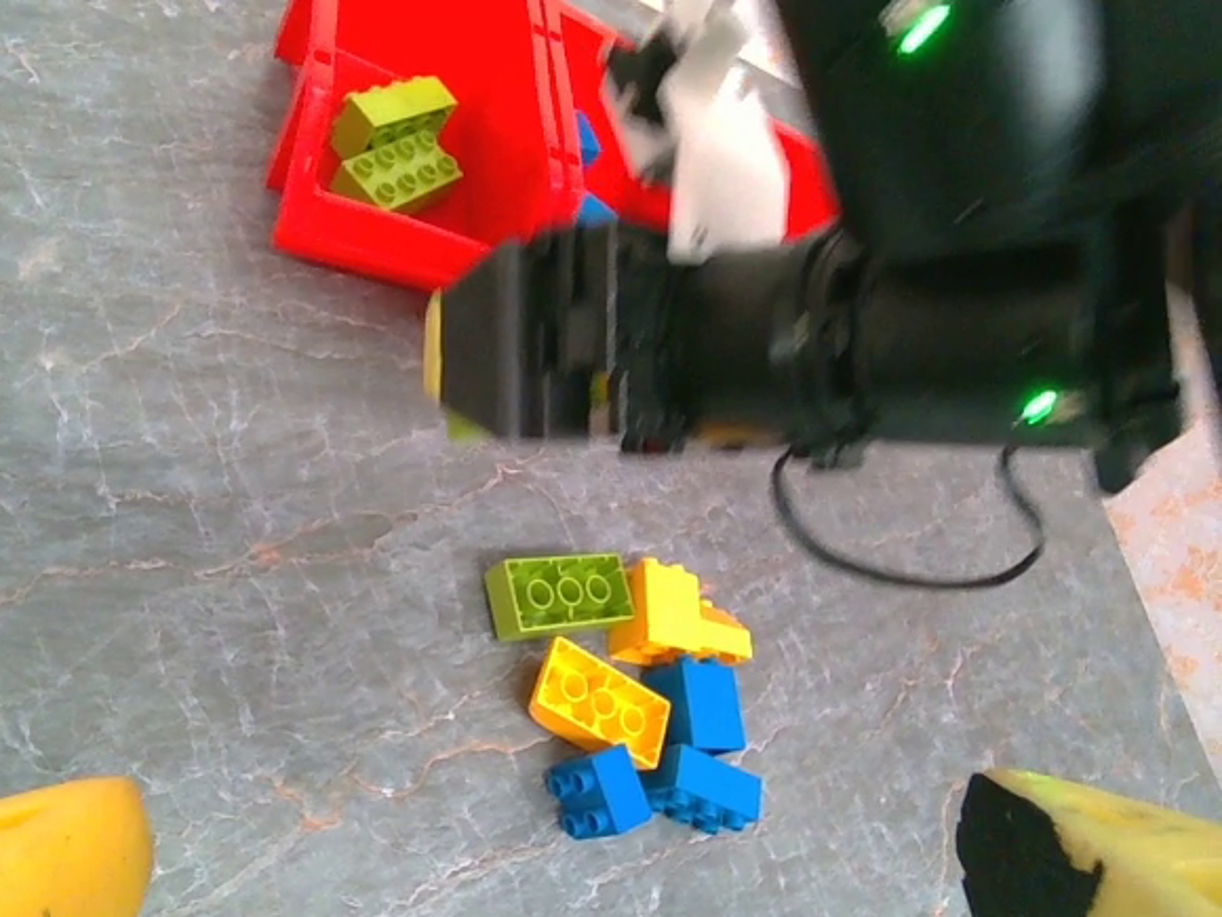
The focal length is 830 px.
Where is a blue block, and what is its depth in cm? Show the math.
Pixel: (601, 795)
Edges: (584, 757), (612, 834)
Apparent size = sqrt((612 - 584)^2 + (834 - 757)^2) = 82 px
True size: about 3.1 cm
Distance = focal length * true size / apparent size = 830 * 3.1 / 82 = 31.4 cm
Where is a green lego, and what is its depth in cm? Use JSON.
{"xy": [405, 173], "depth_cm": 41.1}
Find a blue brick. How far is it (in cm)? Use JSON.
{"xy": [708, 795], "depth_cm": 35.2}
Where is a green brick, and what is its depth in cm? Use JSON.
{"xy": [555, 595], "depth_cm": 36.5}
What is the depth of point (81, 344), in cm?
31.6
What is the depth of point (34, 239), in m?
0.32
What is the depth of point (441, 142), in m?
0.47
